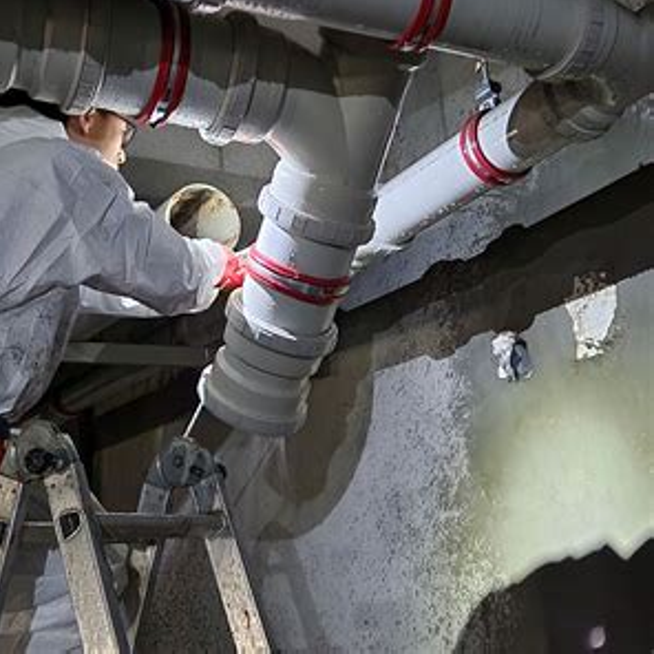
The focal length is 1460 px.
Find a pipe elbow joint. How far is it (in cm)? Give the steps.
Pixel: (264, 374)
Endpoints: (226, 423), (330, 325)
Span in the image = √((330 − 226)² + (423 − 325)²) = 143 px
Actual span ≈ 27.8 cm
Depth = focal length × actual span ÷ span in the image = 1460 × 27.8 ÷ 143 = 283.8 cm
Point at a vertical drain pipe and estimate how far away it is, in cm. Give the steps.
Pixel: (303, 241)
Endpoints: (246, 427), (365, 47)
Span in the image = √((365 − 246)² + (427 − 47)²) = 398 px
Actual span ≈ 73.3 cm
Depth = focal length × actual span ÷ span in the image = 1460 × 73.3 ÷ 398 = 268.9 cm
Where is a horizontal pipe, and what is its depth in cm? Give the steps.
Pixel: (489, 157)
Endpoints: (356, 257), (606, 87)
Span in the image = √((606 − 356)² + (257 − 87)²) = 302 px
Actual span ≈ 54.1 cm
Depth = focal length × actual span ÷ span in the image = 1460 × 54.1 ÷ 302 = 261.5 cm
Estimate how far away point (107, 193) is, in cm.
264.9
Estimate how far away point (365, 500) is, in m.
3.236
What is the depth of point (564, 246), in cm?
273.9
